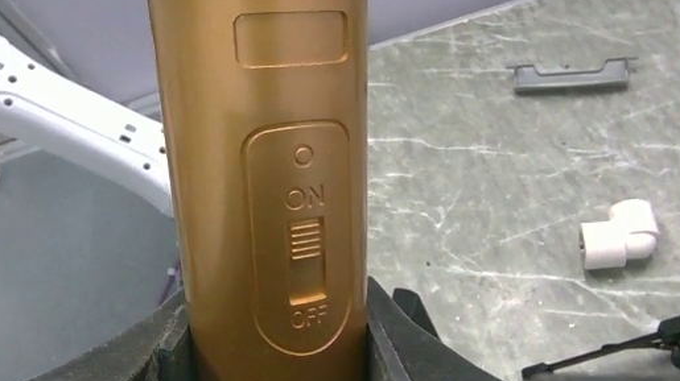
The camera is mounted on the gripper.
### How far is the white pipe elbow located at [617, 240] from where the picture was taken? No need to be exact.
approximately 44 centimeters

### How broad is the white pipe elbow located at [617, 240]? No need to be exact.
approximately 6 centimeters

